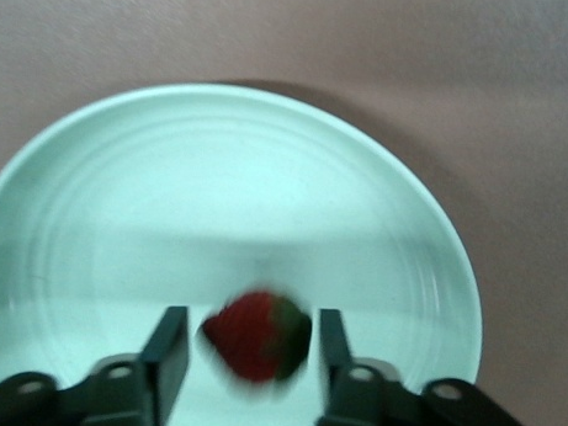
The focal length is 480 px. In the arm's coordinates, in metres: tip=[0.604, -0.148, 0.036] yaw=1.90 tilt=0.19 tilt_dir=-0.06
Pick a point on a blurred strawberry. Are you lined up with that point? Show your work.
Blurred strawberry: pixel (254, 336)
Where the gripper would land: (252, 351)
Offset right in the picture: about 0.001 m
Offset up in the picture: about 0.006 m
Picture right, in the arm's axes = (cos(yaw), sin(yaw)) = (cos(1.90), sin(1.90)) = (-0.323, 0.946)
Picture up, in the arm's axes = (-sin(yaw), cos(yaw)) = (-0.946, -0.323)
Move = offset right * picture right + offset up * picture up = 0.001 * (-0.323, 0.946) + 0.006 * (-0.946, -0.323) = (-0.006, -0.001) m
Target = tip + move = (0.604, -0.148) + (-0.006, -0.001) = (0.598, -0.149) m
Distance to move = sqrt((-0.006)^2 + (-0.001)^2) = 0.006 m
Lined up (within 0.02 m)? 0.006 < 0.02, so yes
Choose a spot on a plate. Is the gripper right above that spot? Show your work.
Plate: pixel (194, 191)
Where the gripper would land: (252, 351)
Offset right in the picture: about -0.026 m
Offset up in the picture: about 0.047 m
Picture right, in the arm's axes = (cos(yaw), sin(yaw)) = (cos(1.90), sin(1.90)) = (-0.323, 0.946)
Picture up, in the arm's axes = (-sin(yaw), cos(yaw)) = (-0.946, -0.323)
Move = offset right * picture right + offset up * picture up = -0.026 * (-0.323, 0.946) + 0.047 * (-0.946, -0.323) = (-0.036, -0.040) m
Target = tip + move = (0.604, -0.148) + (-0.036, -0.040) = (0.568, -0.188) m
Distance to move = sqrt((-0.036)^2 + (-0.040)^2) = 0.054 m
Lined up (within 0.02 m)? 0.054 >= 0.02, so no
